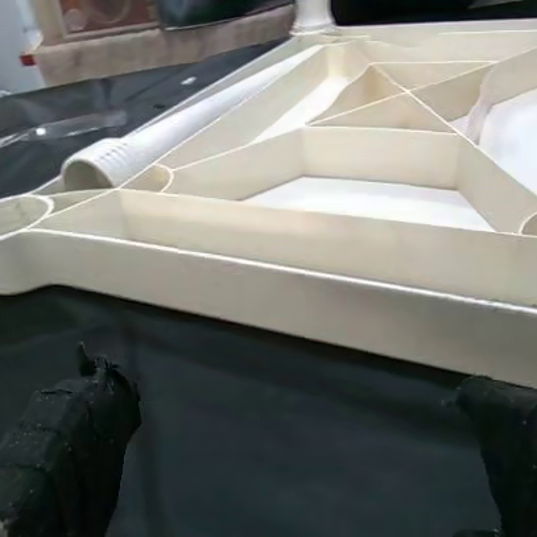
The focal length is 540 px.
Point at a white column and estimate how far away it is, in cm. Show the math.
Location: (308, 20)
Endpoints: (296, 17), (331, 17)
Apparent size = 331 − 296 = 35 px
Physical size ≈ 3.8 cm
Depth = focal length × physical size / apparent size = 540 × 3.8 / 35 = 58.6 cm
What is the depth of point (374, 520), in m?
0.162
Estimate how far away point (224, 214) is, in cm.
27.0
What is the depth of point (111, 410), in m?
0.089
